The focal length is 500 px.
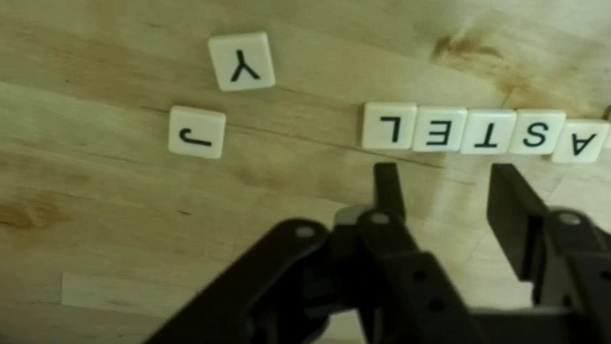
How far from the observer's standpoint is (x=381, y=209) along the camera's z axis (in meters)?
0.13

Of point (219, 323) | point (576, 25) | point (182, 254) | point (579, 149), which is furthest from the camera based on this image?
point (182, 254)

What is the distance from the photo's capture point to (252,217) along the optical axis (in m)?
0.21

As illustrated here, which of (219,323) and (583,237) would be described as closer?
(219,323)

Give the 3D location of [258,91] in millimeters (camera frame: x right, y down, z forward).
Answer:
(-16, -28, 174)

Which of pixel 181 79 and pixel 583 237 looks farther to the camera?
pixel 181 79

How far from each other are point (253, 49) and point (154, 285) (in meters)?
0.13

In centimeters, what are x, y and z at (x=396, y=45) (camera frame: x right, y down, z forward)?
(3.0, -4.2, 16.2)

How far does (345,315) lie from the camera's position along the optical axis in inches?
10.26

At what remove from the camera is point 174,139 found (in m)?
0.18

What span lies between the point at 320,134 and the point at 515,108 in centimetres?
7.2

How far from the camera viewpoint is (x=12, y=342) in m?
0.27

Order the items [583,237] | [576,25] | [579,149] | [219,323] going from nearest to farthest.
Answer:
[219,323]
[583,237]
[576,25]
[579,149]

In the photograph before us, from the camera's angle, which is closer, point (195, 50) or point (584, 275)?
point (584, 275)

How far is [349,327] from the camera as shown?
26.7 cm

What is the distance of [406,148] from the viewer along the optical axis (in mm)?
186

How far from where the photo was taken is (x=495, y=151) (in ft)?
0.60

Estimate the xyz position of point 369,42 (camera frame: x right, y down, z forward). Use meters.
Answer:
(0.021, -0.043, 0.162)

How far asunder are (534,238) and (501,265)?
0.366 feet

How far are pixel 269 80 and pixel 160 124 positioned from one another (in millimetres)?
45

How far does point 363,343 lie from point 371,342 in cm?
17.2

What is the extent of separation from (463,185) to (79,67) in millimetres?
146

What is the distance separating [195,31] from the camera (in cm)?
16.1
